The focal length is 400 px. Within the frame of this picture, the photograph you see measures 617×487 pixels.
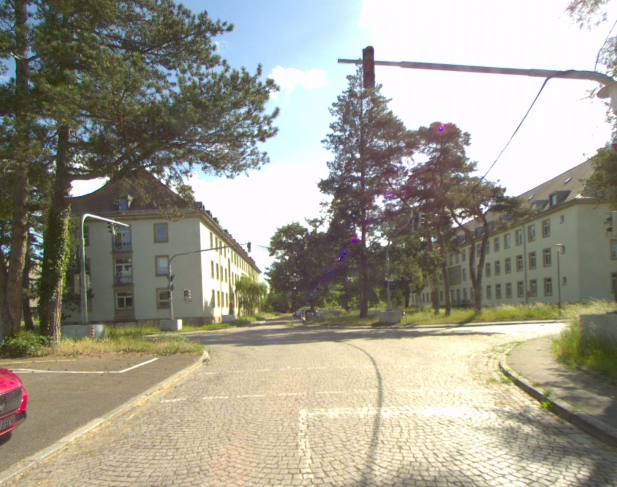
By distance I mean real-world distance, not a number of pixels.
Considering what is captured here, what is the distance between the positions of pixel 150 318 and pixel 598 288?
47.6 m

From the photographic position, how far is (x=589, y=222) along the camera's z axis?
43.5 meters

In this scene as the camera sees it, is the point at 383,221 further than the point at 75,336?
Yes

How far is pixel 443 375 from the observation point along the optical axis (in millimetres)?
8759

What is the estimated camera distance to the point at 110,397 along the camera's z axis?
7591 millimetres

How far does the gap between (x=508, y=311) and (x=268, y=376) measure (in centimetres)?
2641

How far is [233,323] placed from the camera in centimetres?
3912

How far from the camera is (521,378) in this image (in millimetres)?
7813

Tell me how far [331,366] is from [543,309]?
2587cm

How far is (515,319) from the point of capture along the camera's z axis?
1121 inches

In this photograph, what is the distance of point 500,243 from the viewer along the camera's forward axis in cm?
5962

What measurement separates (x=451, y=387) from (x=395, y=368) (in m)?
2.43

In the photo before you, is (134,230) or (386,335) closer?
(386,335)

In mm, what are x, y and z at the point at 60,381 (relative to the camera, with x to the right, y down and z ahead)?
(-6090, 3363, 9139)

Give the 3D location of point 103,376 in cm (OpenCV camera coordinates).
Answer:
(-543, 350, 992)

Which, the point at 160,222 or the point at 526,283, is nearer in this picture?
the point at 160,222

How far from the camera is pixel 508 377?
8268 millimetres

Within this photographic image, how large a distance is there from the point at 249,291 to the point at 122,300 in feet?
68.4

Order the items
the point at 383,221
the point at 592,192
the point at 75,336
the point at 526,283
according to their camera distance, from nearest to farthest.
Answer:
the point at 592,192, the point at 75,336, the point at 383,221, the point at 526,283

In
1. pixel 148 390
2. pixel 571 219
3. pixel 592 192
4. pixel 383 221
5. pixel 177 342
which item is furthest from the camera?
pixel 571 219

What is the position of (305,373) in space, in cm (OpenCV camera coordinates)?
(-8, 326, 957)

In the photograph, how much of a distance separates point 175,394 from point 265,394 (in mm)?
2182

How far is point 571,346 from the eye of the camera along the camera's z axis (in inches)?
358
